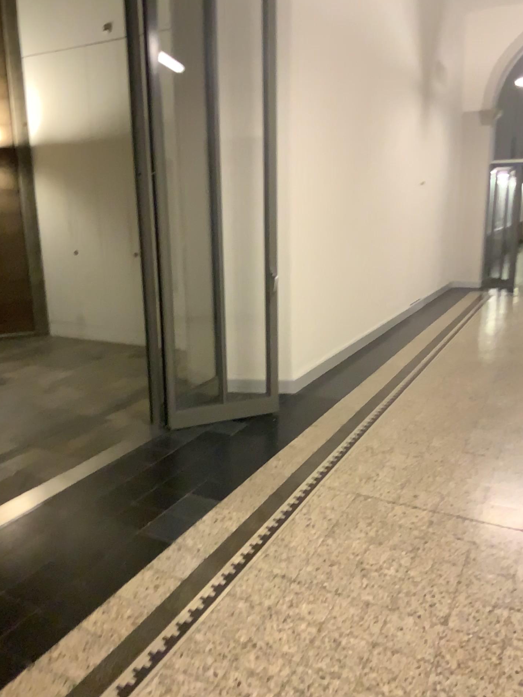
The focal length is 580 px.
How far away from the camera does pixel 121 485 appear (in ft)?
10.3

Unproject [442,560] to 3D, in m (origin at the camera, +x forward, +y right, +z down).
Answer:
(2.48, 0.77, 0.90)

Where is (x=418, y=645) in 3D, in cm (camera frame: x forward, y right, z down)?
(201, 54, 102)

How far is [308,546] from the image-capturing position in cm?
259

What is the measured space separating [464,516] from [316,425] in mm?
1326

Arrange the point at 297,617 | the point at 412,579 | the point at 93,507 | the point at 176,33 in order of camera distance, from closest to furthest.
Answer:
the point at 297,617
the point at 412,579
the point at 93,507
the point at 176,33

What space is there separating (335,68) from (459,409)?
9.44ft

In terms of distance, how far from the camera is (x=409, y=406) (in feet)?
14.2

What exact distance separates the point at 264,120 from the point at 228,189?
68 centimetres

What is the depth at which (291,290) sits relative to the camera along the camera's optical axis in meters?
4.54

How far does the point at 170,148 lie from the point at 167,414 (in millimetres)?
2081

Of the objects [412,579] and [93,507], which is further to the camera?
[93,507]

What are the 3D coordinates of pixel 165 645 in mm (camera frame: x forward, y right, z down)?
(2017, -333, 1025)

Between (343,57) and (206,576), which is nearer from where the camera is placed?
(206,576)

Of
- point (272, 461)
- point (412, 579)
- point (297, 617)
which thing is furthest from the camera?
point (272, 461)

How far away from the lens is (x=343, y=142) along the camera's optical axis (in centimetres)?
495

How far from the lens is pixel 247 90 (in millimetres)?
4229

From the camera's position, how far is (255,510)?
289cm

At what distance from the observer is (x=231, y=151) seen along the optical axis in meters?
4.35

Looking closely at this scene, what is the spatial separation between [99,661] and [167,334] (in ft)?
8.61

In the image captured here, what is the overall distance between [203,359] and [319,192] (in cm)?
166

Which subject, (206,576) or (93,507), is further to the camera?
(93,507)

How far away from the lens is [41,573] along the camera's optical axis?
2410mm
